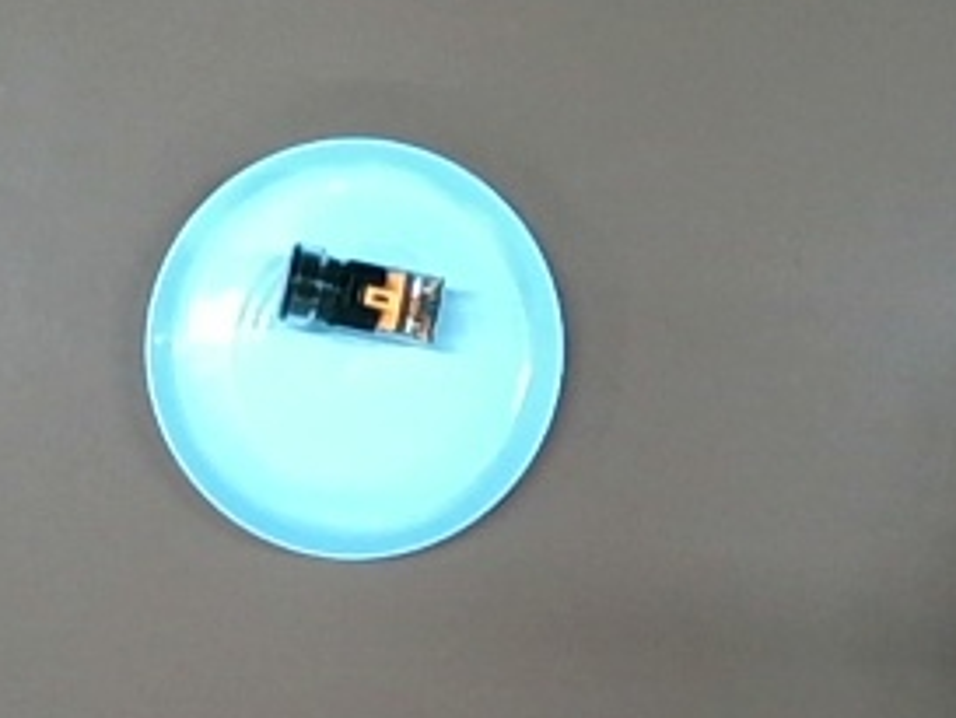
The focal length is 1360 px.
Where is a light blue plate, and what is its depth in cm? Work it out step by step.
Position in the image: (337, 443)
Endpoints: (355, 138), (355, 558)
Apparent size = 558 − 138 = 420 px
Actual size ≈ 18.7 cm
Distance = focal length × actual size ÷ apparent size = 1360 × 18.7 ÷ 420 = 60.6 cm
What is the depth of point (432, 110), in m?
0.613
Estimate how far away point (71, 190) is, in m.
0.614
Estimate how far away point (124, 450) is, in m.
0.623
